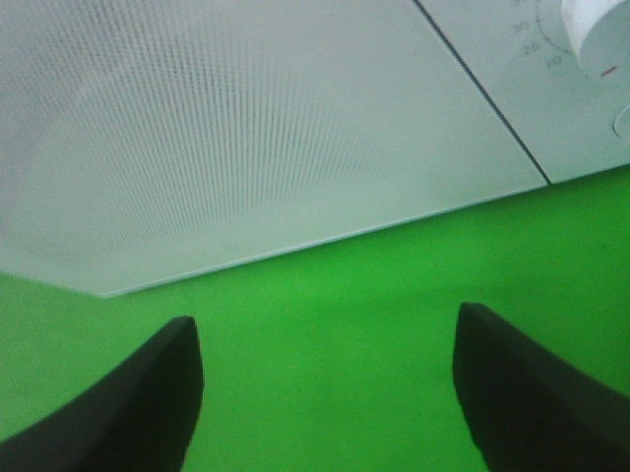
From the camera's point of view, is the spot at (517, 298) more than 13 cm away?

Yes.

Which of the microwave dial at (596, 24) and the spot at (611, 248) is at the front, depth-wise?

The microwave dial at (596, 24).

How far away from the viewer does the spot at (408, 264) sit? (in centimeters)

26.5 cm.

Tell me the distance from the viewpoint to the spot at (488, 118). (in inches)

6.2 in.

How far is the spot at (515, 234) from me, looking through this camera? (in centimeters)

23.7 cm.

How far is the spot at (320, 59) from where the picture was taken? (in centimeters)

13.8 cm.

